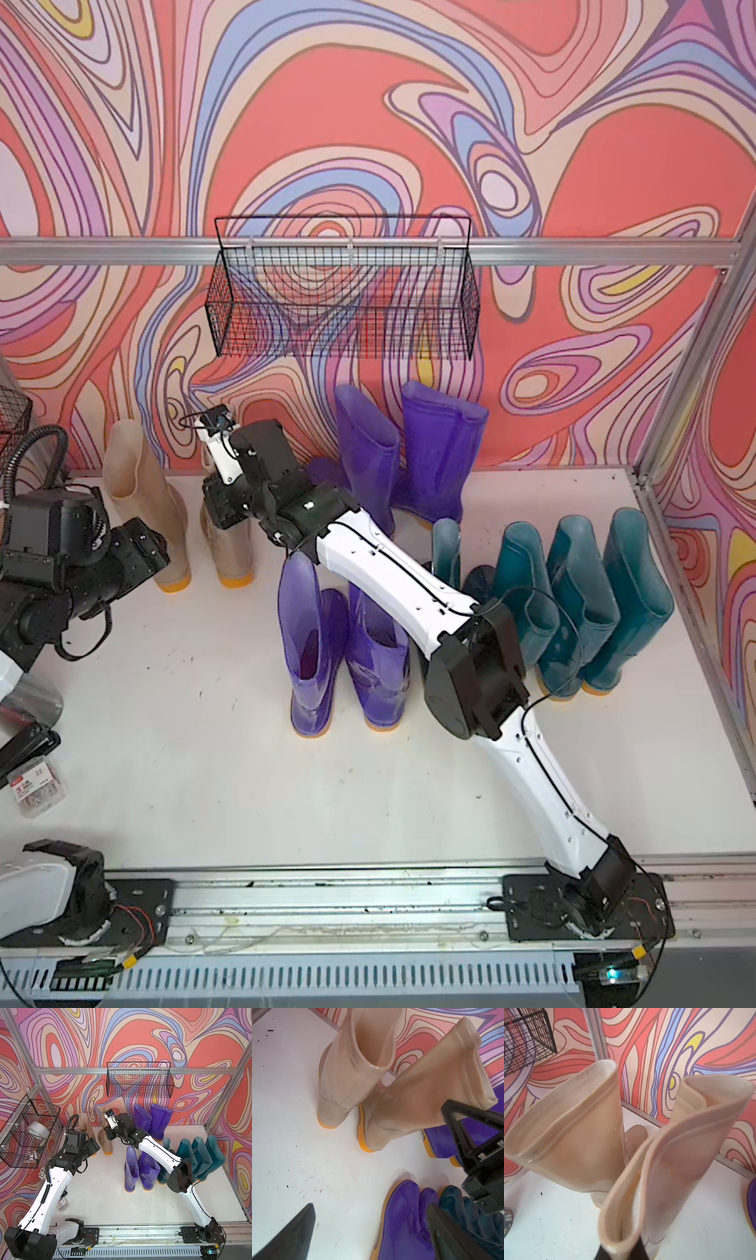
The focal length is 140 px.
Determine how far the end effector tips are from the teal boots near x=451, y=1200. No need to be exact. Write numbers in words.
forty-five centimetres
